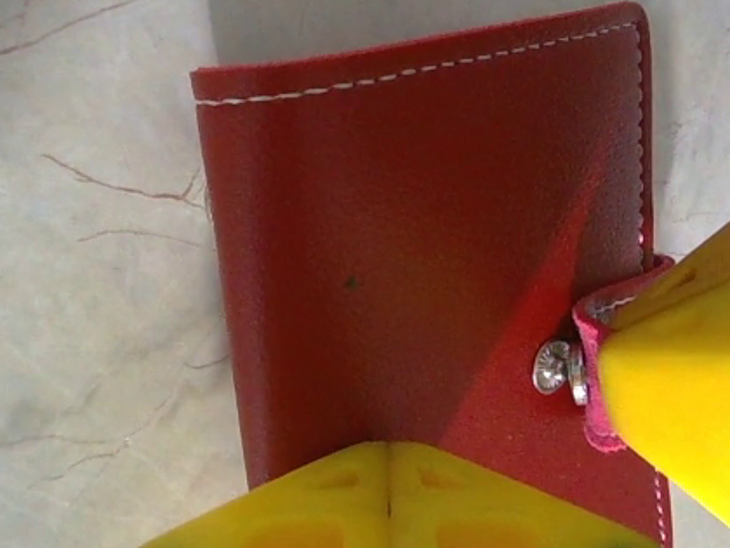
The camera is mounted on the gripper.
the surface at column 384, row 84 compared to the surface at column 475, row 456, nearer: the surface at column 384, row 84
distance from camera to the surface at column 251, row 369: 8.4 cm
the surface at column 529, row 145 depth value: 9.1 cm
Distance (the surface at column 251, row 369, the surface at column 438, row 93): 4.0 cm
